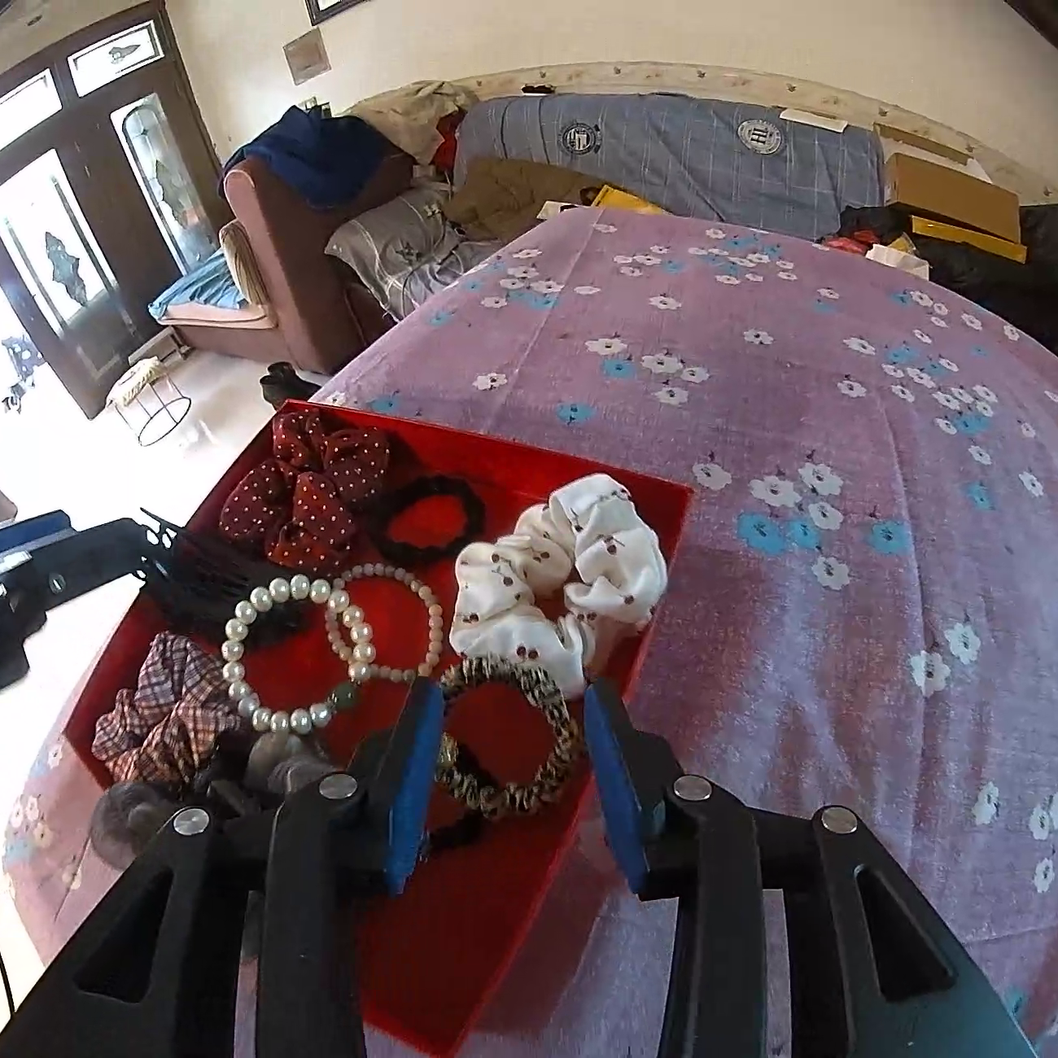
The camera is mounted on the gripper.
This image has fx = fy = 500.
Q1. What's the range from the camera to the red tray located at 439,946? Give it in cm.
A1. It's about 14 cm away.

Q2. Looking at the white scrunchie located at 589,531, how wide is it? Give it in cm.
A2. Probably around 8 cm.

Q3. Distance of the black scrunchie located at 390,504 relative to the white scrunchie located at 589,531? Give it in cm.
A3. Approximately 11 cm.

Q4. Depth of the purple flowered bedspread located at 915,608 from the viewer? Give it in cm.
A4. 18 cm, roughly.

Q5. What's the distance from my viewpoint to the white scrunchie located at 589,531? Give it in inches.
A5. Maybe 7 in.

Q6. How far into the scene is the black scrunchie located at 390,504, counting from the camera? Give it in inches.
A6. Depth: 10 in.

